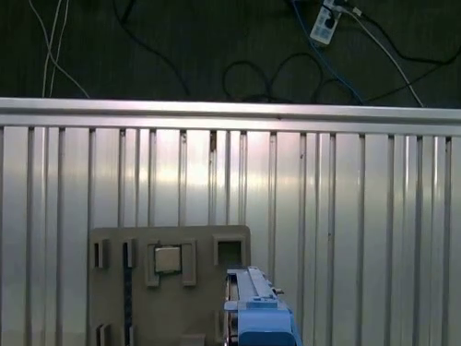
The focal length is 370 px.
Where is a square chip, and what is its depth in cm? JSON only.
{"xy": [167, 261], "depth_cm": 46.8}
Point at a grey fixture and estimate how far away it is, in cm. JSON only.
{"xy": [171, 314], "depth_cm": 47.7}
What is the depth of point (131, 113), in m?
0.485
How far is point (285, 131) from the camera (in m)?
0.492
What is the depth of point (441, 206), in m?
0.495
